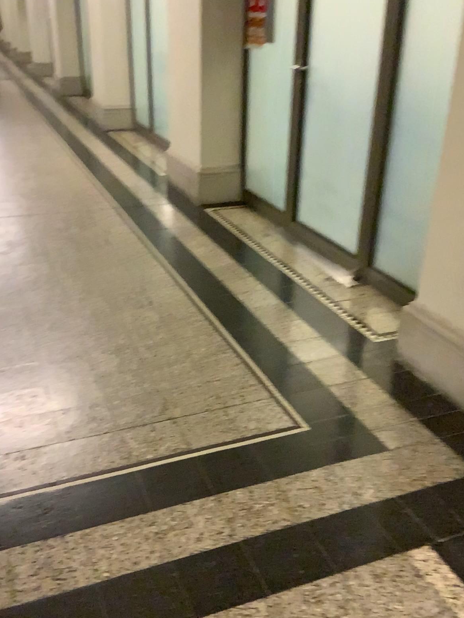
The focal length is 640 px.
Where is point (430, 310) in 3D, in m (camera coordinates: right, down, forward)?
(0.80, 0.01, 2.55)

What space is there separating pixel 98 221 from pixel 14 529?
9.78 feet

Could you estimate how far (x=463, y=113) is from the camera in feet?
7.20

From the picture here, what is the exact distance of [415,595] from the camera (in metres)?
1.59

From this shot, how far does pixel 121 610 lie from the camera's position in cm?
154

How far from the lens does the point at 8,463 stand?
206 cm

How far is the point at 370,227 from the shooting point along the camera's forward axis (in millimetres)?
3479

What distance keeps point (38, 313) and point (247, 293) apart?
1066 millimetres

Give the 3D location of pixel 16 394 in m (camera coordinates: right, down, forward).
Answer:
(-0.82, 0.33, 2.44)

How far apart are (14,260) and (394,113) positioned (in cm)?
232

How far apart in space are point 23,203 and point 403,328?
3389 millimetres

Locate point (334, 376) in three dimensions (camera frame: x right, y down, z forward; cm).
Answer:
(42, 28, 260)

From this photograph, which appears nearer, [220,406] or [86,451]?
[86,451]

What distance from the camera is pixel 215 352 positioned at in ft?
9.08

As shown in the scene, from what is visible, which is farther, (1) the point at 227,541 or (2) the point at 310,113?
(2) the point at 310,113

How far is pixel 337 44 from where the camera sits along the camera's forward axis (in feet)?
11.7

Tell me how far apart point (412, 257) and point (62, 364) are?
1.74 meters

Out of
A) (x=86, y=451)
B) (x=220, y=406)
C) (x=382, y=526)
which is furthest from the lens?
(x=220, y=406)

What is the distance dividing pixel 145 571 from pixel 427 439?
1096mm

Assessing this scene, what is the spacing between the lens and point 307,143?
4151mm

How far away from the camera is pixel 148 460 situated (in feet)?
6.84

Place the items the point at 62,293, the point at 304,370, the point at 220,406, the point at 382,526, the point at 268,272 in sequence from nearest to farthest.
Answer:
the point at 382,526
the point at 220,406
the point at 304,370
the point at 62,293
the point at 268,272

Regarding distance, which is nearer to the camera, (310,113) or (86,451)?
(86,451)
